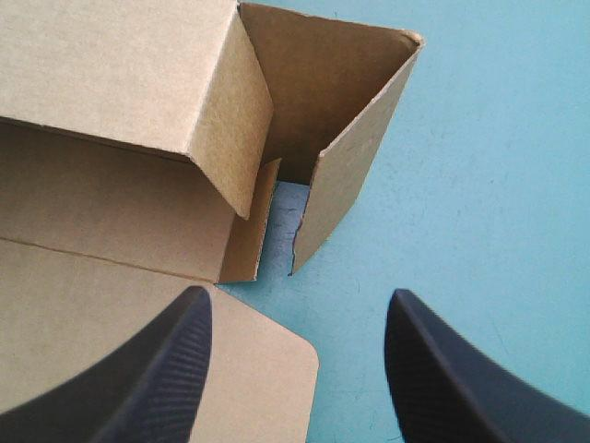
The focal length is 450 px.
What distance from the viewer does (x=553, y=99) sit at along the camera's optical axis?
0.438 meters

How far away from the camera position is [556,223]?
407 mm

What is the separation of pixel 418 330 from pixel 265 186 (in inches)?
9.97

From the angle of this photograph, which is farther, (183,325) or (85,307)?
(85,307)

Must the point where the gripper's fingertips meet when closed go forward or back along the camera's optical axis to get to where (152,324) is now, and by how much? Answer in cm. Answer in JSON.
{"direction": "back", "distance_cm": 2.6}

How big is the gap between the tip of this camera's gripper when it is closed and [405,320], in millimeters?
31

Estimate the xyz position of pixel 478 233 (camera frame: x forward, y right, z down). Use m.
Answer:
(0.402, 0.162, 0.029)

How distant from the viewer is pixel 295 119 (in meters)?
0.333

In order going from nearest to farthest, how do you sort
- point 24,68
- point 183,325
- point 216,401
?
1. point 183,325
2. point 24,68
3. point 216,401

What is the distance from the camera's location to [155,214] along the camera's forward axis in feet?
1.286

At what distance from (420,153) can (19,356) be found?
37.4cm

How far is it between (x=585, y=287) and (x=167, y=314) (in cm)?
40.8

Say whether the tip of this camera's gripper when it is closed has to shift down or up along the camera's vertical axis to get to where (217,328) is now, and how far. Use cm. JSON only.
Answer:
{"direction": "down", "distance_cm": 7.2}

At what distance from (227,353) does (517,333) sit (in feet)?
0.788

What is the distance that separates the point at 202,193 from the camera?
40.0 centimetres

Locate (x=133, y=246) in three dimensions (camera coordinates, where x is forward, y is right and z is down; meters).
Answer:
(0.383, -0.135, 0.039)

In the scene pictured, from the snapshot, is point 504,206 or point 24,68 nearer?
point 24,68

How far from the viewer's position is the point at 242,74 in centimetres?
26.4

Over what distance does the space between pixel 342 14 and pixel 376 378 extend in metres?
0.337

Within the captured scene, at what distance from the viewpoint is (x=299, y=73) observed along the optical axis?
28.8cm

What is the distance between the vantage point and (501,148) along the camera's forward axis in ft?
1.390

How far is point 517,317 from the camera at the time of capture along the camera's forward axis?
386 millimetres

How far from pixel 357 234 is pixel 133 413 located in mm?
339

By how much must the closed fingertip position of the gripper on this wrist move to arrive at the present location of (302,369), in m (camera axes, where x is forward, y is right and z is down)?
(0.245, 0.006, 0.104)

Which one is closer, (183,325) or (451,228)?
(183,325)

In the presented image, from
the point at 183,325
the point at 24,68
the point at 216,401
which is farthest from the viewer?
the point at 216,401

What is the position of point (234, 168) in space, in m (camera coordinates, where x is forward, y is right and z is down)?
(0.282, -0.037, -0.020)
